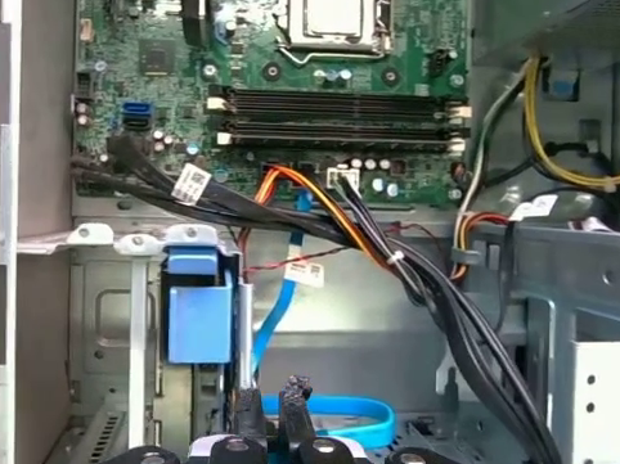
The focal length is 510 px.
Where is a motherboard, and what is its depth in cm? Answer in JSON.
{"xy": [259, 32], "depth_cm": 31.4}
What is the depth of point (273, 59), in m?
0.314
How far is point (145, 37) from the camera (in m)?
0.310
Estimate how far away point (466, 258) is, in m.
0.294
